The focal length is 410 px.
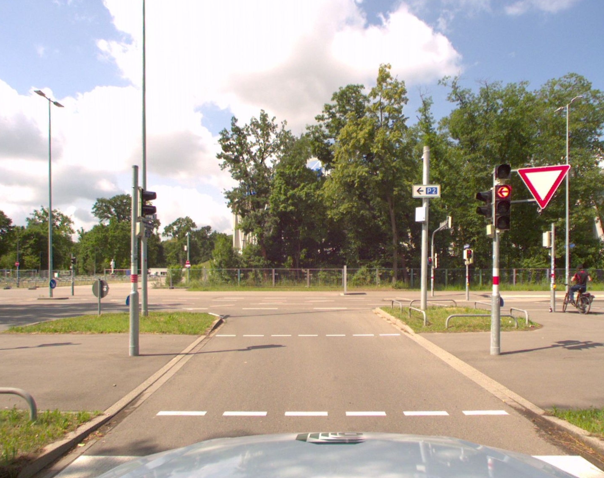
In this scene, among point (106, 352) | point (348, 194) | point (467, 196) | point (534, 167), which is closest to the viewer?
point (534, 167)

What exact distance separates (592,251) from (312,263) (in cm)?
2940

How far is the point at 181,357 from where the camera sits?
7.67 m

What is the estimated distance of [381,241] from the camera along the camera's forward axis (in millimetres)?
43890

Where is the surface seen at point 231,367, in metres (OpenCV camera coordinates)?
(-1.15, 2.09, 6.69)

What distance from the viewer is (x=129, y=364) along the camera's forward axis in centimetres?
689

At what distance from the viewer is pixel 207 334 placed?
10.5 metres

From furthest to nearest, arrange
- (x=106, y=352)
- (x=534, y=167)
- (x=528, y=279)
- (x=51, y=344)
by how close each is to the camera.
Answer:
(x=528, y=279) > (x=51, y=344) > (x=106, y=352) > (x=534, y=167)

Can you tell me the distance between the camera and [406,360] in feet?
23.0

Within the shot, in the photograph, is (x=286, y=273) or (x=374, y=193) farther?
(x=286, y=273)

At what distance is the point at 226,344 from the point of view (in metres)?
9.04

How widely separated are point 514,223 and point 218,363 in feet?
144

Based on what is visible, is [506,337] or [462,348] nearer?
[462,348]

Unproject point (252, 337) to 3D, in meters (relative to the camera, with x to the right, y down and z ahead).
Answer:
(-1.17, 2.37, 9.87)

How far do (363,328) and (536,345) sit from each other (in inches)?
177

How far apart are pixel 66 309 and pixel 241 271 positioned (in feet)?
84.6

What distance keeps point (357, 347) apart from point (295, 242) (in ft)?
122

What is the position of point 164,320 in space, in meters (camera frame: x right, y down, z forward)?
(-4.01, 2.39, 12.19)

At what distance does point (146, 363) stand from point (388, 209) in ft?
121

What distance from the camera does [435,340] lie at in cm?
896

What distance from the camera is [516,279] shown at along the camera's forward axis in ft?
135

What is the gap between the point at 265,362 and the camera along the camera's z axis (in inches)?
279

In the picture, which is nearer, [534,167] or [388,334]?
[534,167]
